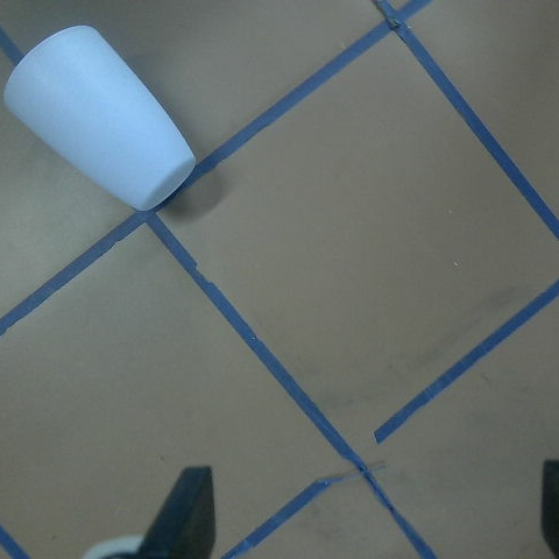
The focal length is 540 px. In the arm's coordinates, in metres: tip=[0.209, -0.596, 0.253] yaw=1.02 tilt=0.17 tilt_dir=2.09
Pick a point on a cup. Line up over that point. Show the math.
Cup: pixel (71, 90)
Where the gripper would land: (326, 372)
Offset right in the image ≈ -0.155 m
Offset up in the image ≈ 0.184 m
Image right, in the arm's axes = (cos(yaw), sin(yaw)) = (cos(1.02), sin(1.02)) = (0.523, 0.852)
Image up, in the arm's axes = (-sin(yaw), cos(yaw)) = (-0.852, 0.523)
Move = offset right × image right + offset up × image up = -0.155 × (0.523, 0.852) + 0.184 × (-0.852, 0.523) = (-0.238, -0.036) m
New position = tip + move = (0.209, -0.596) + (-0.238, -0.036) = (-0.029, -0.632) m
Distance to move = √((-0.238)² + (-0.036)²) = 0.241 m
Lined up to begin with (within 0.02 m)? 0.241 ≥ 0.02, so no
